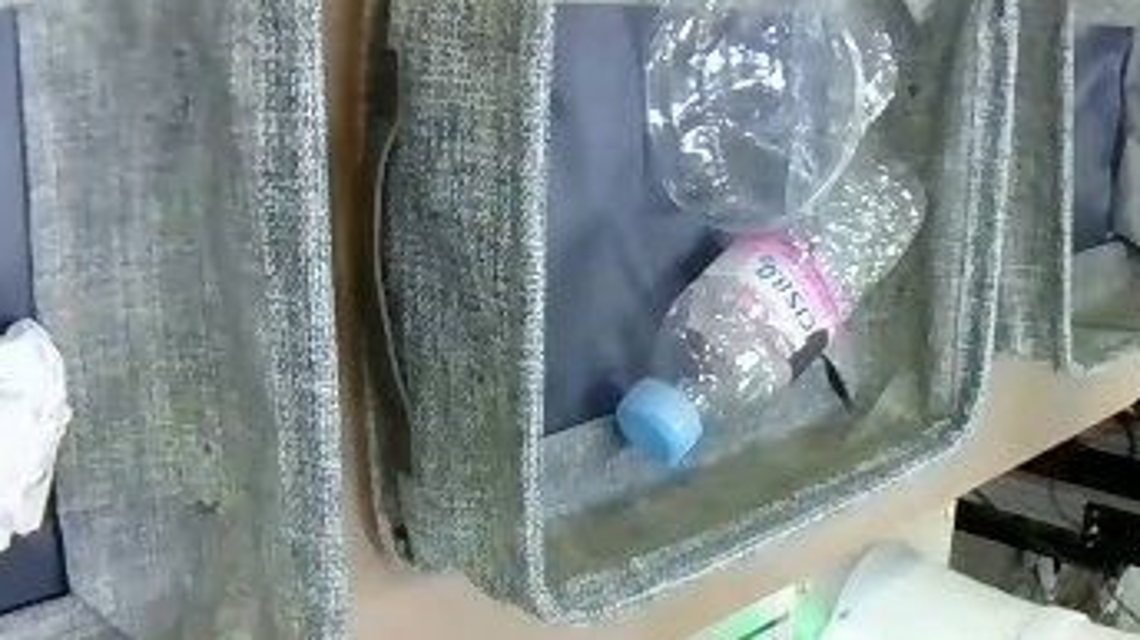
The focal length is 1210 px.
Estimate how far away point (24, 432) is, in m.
0.256
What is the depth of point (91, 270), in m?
0.286
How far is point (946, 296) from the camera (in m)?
0.537
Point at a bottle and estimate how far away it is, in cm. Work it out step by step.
Location: (760, 316)
Edge pixels: (720, 256), (816, 353)
Span in pixels = sqrt((816 - 720)^2 + (353 - 256)^2) = 136 px
True span: about 5.3 cm
Depth = focal length * true span / span in pixels = 1210 * 5.3 / 136 = 47.2 cm
